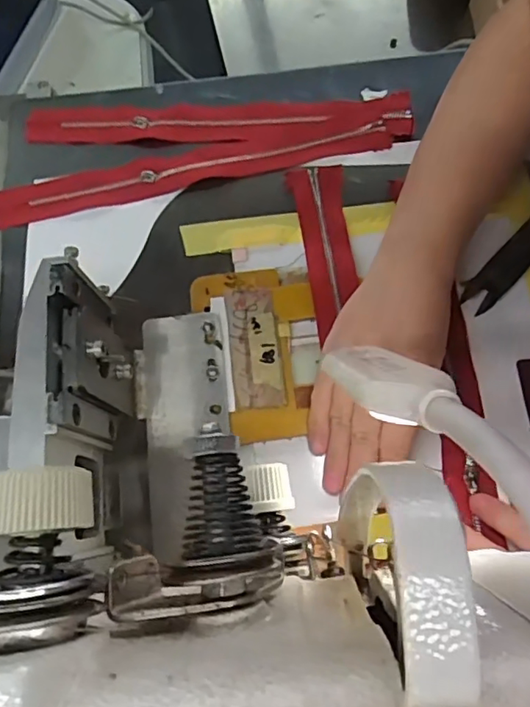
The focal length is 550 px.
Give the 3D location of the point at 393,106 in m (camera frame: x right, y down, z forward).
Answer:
(0.098, -0.188, 0.405)

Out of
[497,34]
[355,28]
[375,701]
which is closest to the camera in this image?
[375,701]

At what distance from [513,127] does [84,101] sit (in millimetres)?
320

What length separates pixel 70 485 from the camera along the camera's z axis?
10.5 centimetres

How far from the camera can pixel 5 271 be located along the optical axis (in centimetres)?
38.9

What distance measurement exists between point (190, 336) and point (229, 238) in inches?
3.08

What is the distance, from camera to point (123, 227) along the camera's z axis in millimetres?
392

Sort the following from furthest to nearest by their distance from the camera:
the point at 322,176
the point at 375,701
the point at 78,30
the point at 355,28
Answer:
the point at 355,28 > the point at 78,30 > the point at 322,176 > the point at 375,701

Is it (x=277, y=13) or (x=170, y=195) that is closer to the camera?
(x=170, y=195)

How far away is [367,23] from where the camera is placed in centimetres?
77.8

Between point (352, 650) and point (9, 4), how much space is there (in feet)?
2.118

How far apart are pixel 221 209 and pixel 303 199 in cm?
5.9

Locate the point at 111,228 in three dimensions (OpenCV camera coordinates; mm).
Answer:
(-110, -90, 392)

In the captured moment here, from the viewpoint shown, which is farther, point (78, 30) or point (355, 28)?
point (355, 28)

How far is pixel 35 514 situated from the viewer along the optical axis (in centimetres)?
10.0

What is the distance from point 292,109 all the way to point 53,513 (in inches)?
15.08

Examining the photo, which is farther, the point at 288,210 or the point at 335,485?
the point at 288,210

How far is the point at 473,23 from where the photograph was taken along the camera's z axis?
2.450ft

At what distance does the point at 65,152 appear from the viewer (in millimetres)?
417

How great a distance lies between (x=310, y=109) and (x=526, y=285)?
0.207m

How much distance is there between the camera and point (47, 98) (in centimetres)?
43.7

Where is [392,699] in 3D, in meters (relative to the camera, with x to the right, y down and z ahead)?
(0.019, 0.052, 0.085)

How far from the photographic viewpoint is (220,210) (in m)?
0.389
